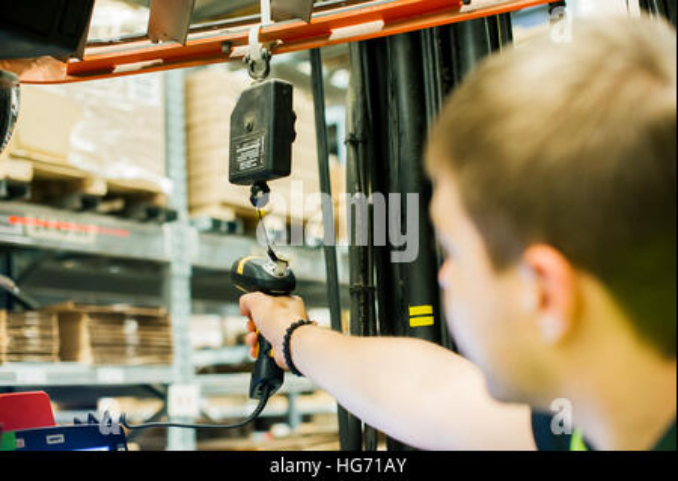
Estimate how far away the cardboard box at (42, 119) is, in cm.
262.9
